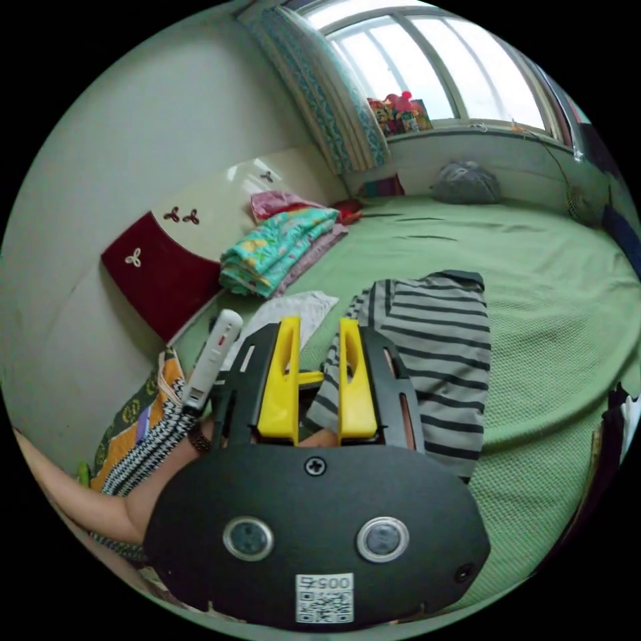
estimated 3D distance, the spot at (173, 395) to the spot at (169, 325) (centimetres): 38.7
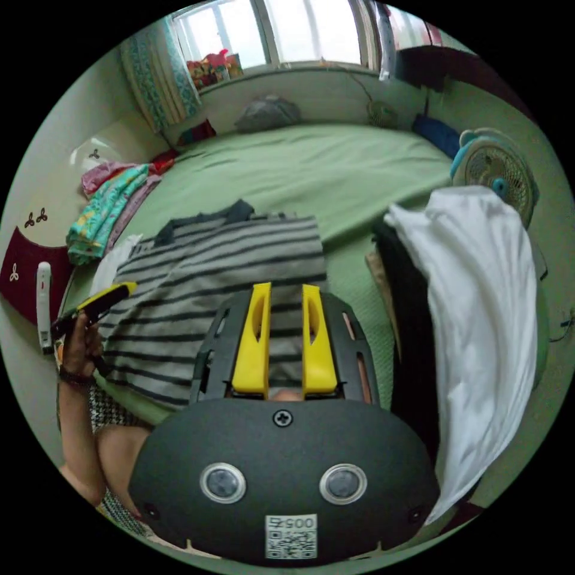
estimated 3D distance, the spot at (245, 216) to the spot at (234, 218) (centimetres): 2.7
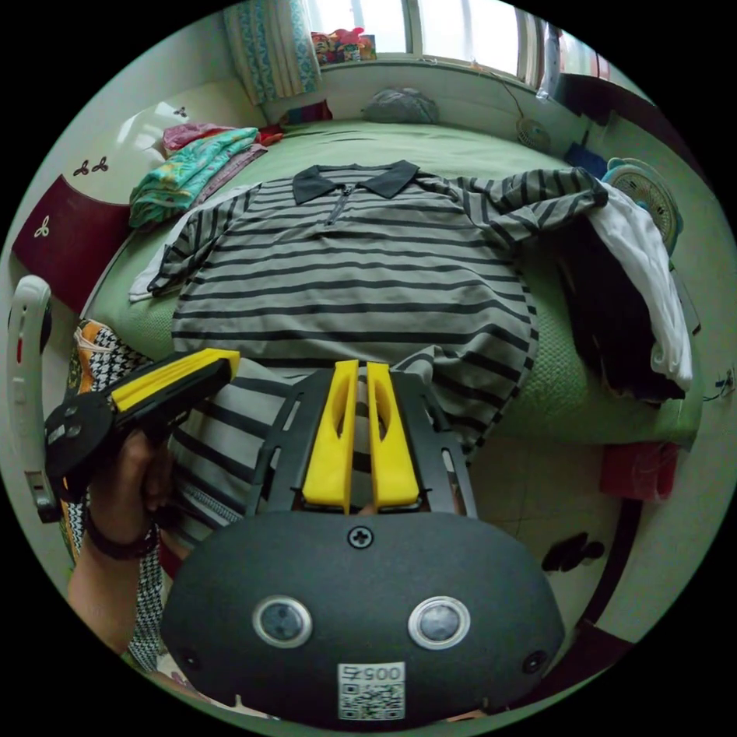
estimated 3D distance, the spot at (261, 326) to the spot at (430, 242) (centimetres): 26.8
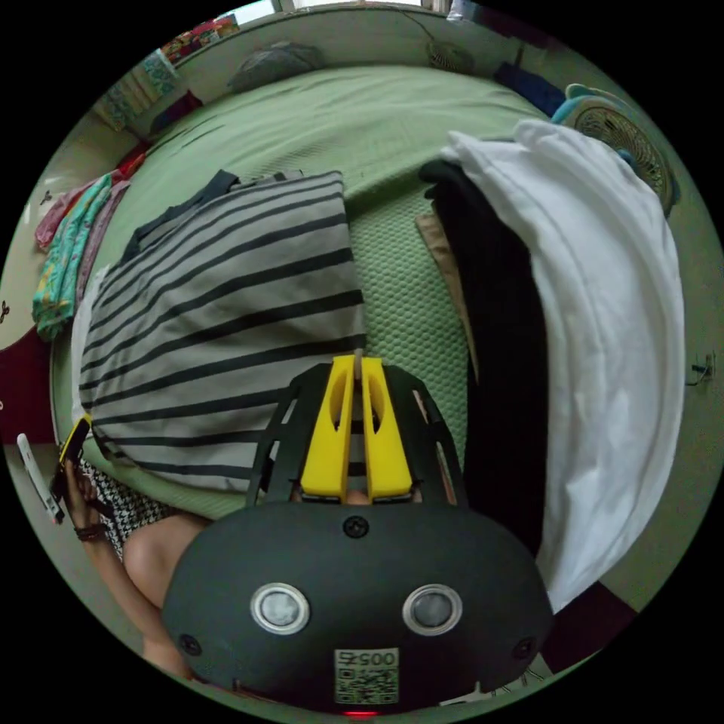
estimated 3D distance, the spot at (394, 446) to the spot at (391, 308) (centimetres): 13.7
